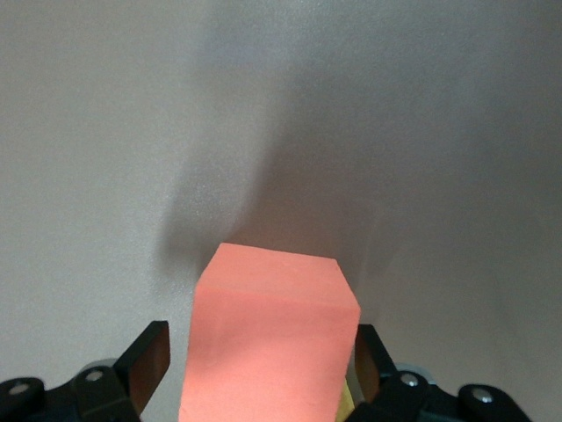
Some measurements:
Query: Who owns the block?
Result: The photo can't tell me who owns it.
Query: Give me the range from the camera to the orange block at x=267, y=338.
Result: 12.8 cm
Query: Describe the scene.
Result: A salmon-pink block sits at the bottom of the view, between two black gripper jaws, with a bit of something yellow showing beside it. Behind it is a plain grey surface with soft shadows across it.
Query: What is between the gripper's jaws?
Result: A salmon-pink block
